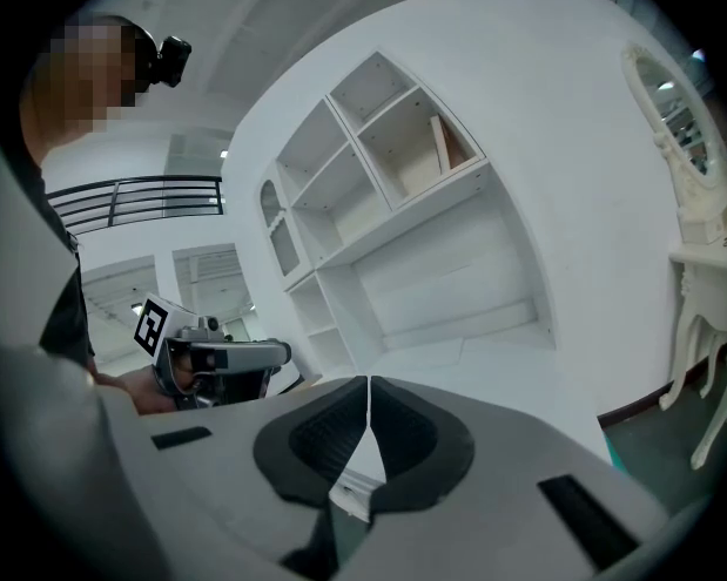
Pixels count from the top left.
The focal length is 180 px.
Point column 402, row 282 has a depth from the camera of 797 millimetres.
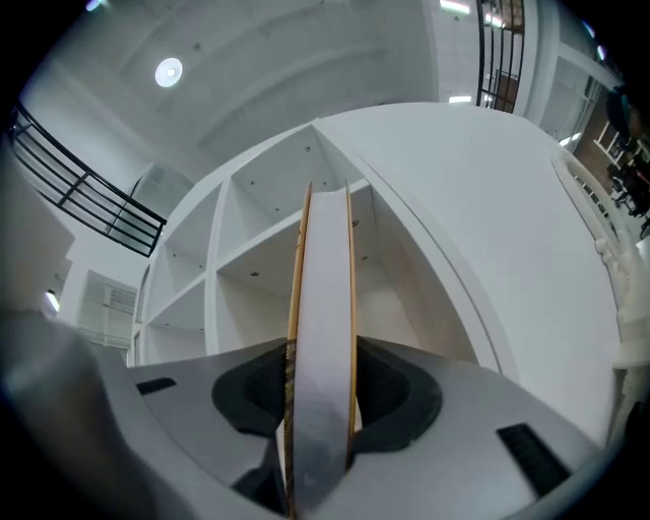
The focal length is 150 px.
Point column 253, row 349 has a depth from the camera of 68 millimetres.
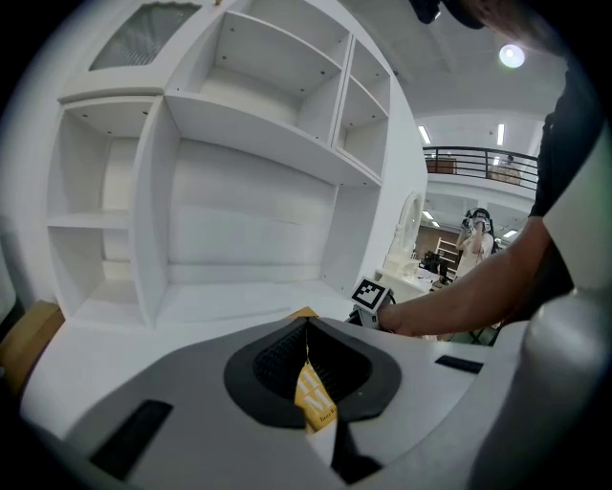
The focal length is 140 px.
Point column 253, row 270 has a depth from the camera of 578 millimetres.
